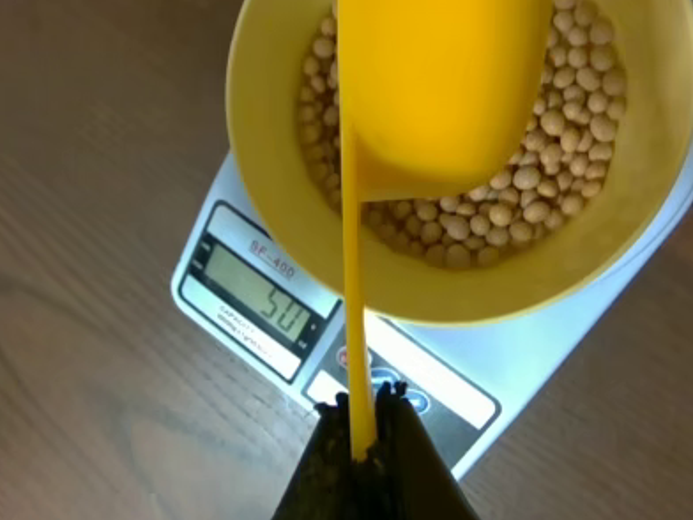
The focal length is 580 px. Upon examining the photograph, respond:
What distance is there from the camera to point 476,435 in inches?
8.79

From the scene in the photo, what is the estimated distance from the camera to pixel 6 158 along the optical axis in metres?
0.304

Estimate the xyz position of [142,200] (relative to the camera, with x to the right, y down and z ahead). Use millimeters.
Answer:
(-99, -29, 280)

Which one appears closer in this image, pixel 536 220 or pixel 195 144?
pixel 536 220

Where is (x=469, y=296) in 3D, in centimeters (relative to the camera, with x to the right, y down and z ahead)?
(3.4, 1.0, 16.0)

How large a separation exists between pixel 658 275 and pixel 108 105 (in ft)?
0.828

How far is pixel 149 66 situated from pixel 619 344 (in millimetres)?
235

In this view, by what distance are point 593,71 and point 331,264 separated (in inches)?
3.65

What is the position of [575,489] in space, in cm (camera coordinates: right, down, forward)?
(9.3, 9.3, 23.4)

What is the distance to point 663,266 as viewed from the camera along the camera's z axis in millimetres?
207

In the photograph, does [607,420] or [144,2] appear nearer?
[607,420]

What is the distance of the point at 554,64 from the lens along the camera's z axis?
0.534 ft

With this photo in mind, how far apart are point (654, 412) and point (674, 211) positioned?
0.278 feet

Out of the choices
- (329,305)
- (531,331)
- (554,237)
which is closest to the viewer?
(554,237)

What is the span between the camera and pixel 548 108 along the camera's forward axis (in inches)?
6.47

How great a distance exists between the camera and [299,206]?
0.174m

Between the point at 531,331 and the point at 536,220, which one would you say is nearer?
the point at 536,220

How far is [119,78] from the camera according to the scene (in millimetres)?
271

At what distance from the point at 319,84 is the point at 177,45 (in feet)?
0.361

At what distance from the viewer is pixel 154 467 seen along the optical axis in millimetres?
309

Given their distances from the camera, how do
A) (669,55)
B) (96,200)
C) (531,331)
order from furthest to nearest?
(96,200), (531,331), (669,55)

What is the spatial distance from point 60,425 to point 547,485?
0.260m

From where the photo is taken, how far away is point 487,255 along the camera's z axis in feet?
0.559
